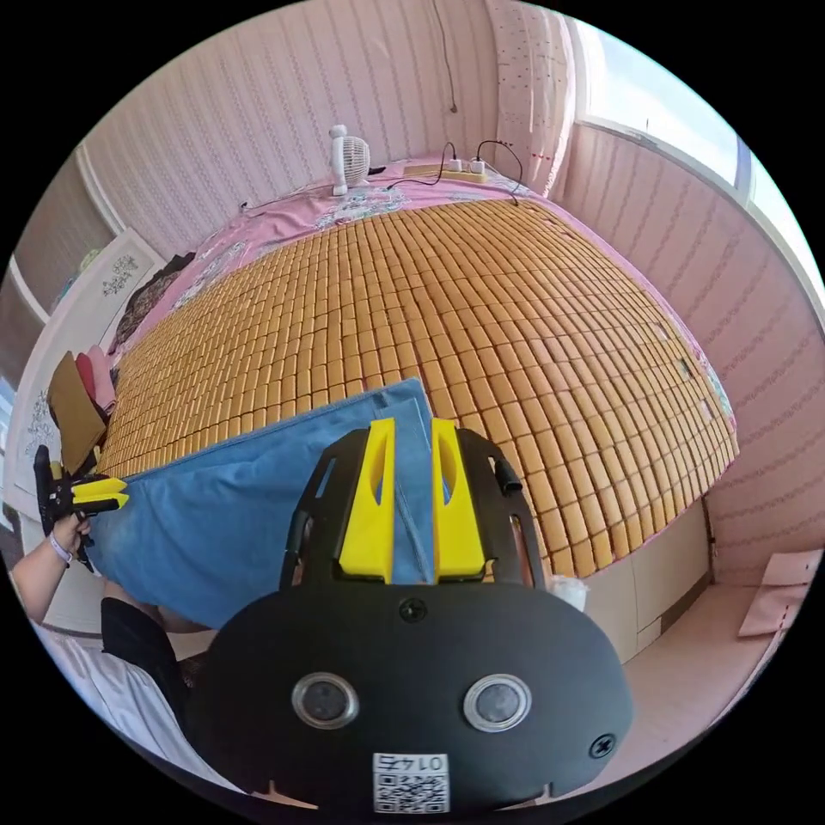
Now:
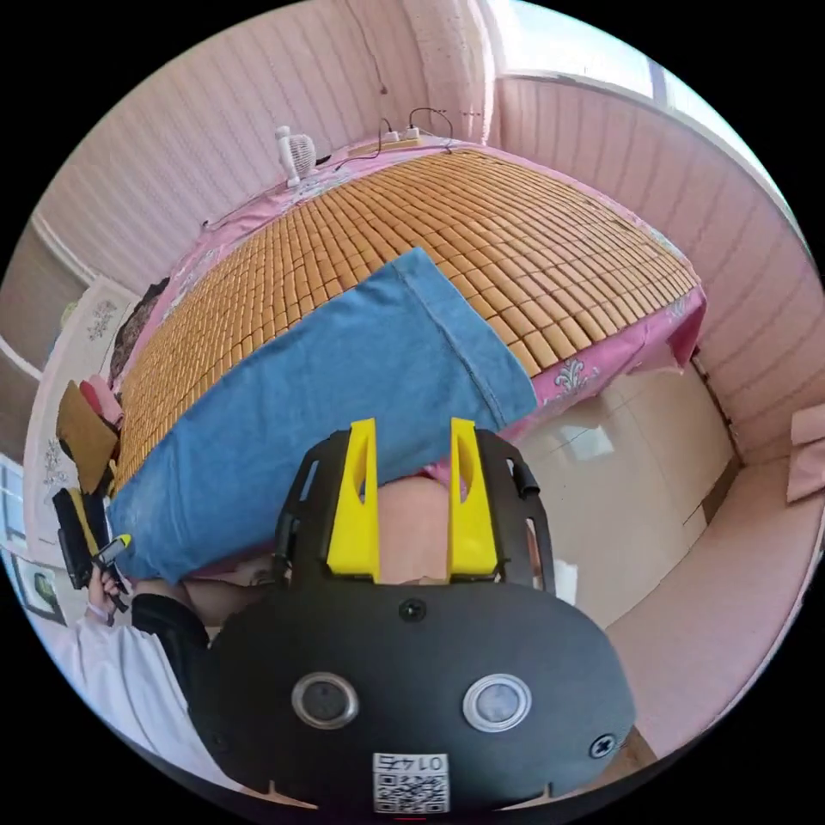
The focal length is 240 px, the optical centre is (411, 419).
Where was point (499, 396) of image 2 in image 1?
hidden
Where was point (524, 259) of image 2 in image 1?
[583, 424]
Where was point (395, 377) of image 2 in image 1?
[408, 559]
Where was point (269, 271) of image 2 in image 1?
[286, 317]
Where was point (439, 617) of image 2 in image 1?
on the gripper
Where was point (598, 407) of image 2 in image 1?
hidden
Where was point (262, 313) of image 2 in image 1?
[268, 384]
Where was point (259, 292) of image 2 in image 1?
[271, 345]
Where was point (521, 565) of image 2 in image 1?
on the gripper
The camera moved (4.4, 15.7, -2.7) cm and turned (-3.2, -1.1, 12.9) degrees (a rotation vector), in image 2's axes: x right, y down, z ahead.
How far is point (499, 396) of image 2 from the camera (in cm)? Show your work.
Match in image 1: hidden, so can't triangulate
Estimated depth ≈ 20.8 cm
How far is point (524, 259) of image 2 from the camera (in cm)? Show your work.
Match in image 1: (583, 424)
Lens distortion: too large to triangulate
Estimated depth ≈ 25.1 cm
